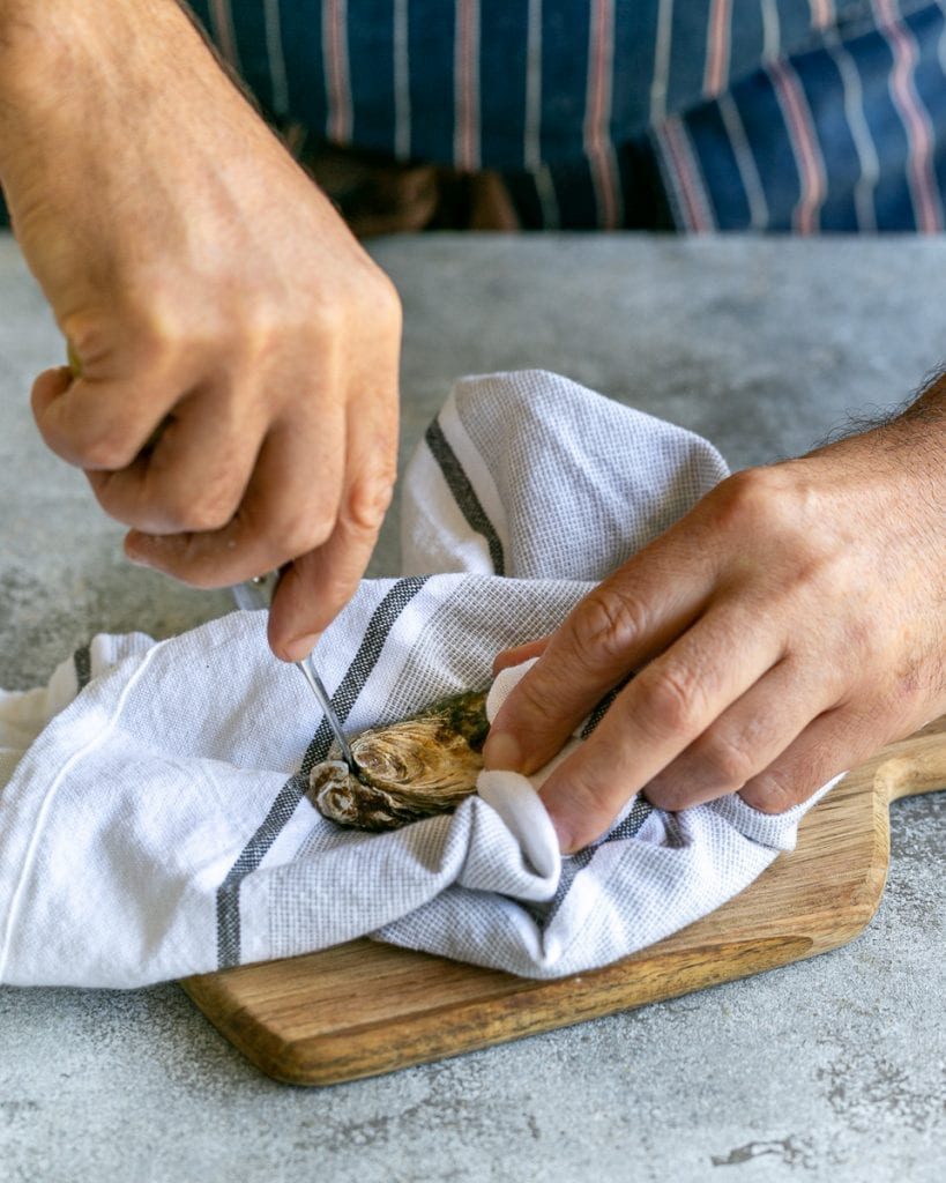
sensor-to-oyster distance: 27.8 inches.
